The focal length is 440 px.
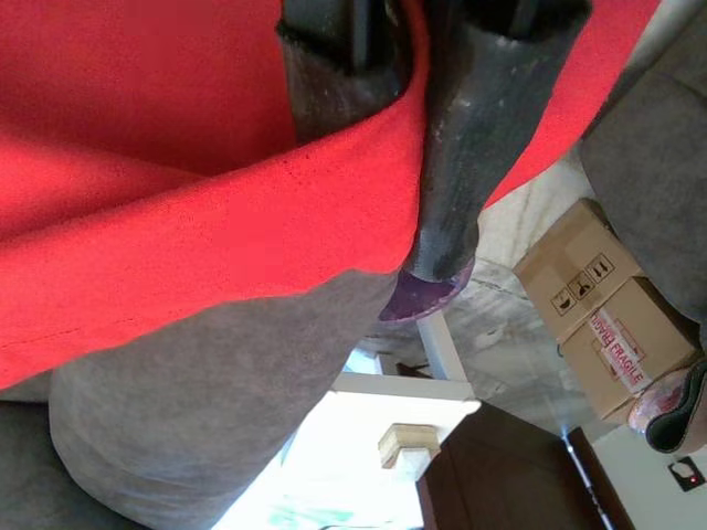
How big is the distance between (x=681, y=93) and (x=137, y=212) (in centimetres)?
83.3

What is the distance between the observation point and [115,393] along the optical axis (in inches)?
15.74

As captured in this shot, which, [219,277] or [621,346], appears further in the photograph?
[621,346]

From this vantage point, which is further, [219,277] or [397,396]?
[397,396]

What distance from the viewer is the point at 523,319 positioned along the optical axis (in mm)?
1268

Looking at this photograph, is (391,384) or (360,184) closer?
(360,184)

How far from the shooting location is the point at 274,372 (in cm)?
36.3

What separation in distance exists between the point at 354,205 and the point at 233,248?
0.75 inches

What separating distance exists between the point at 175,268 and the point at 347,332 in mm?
294

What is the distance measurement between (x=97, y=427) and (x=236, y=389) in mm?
207

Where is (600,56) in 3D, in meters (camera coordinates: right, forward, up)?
(0.042, 0.074, 0.037)

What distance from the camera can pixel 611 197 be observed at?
0.71m

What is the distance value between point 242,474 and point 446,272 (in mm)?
530

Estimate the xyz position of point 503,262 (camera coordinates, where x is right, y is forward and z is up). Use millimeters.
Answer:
(372, 1102, 22)

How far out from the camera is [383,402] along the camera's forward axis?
0.84 meters

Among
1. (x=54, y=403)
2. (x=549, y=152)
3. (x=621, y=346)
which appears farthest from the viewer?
(x=621, y=346)

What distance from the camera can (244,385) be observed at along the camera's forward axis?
1.212 ft

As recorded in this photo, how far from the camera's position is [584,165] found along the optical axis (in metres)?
0.78

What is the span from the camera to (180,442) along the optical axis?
432mm

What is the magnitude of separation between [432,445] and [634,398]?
1.286 ft

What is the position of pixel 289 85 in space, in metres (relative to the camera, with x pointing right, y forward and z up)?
(-0.009, 0.061, 0.026)

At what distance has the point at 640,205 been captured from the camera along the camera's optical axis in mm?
661

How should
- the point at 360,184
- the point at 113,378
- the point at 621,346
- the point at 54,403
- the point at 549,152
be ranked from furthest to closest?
the point at 621,346, the point at 54,403, the point at 113,378, the point at 549,152, the point at 360,184
